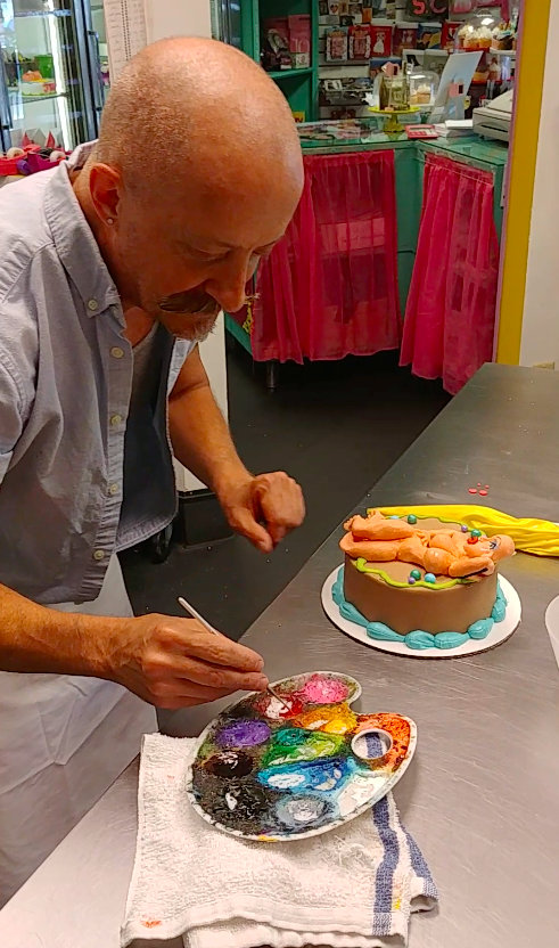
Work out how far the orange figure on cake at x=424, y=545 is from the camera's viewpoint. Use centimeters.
173 centimeters
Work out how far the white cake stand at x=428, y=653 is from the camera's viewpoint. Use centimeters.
165 centimeters
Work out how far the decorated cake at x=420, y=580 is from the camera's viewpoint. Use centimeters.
168 centimeters
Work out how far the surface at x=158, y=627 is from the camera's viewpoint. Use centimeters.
147 centimeters
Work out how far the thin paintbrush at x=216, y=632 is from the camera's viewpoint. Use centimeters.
150 centimeters
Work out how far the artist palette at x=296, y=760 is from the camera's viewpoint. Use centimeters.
147 centimeters
